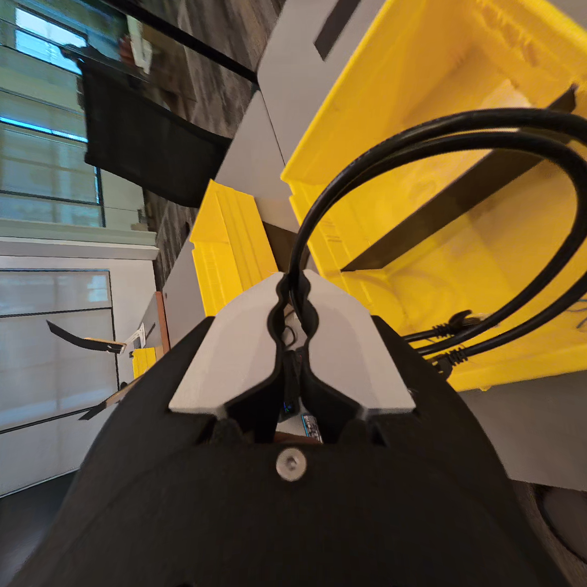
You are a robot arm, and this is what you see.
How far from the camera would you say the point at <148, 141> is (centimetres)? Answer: 88.8 cm
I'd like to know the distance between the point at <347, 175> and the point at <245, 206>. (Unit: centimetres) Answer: 48.4 cm
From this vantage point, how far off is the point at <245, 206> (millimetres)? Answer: 545 mm
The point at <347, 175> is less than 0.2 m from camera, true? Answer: yes
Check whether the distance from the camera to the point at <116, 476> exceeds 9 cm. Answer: no
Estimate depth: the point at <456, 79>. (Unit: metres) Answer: 0.243 m
